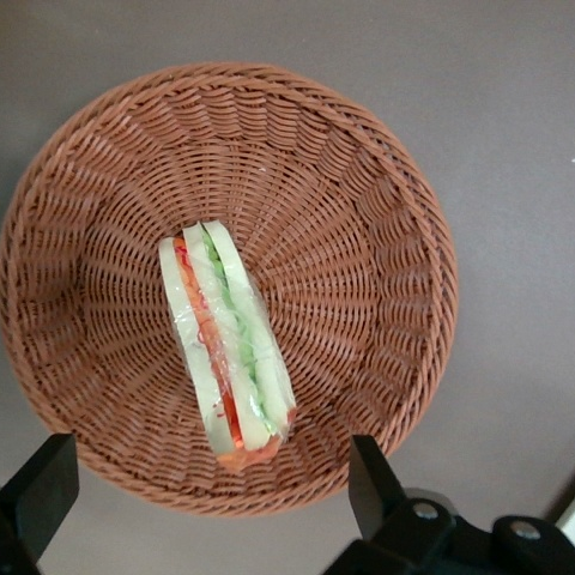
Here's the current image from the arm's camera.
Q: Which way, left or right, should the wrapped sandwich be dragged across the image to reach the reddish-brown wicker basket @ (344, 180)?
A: right
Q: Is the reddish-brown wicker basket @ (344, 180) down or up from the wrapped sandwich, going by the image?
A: up
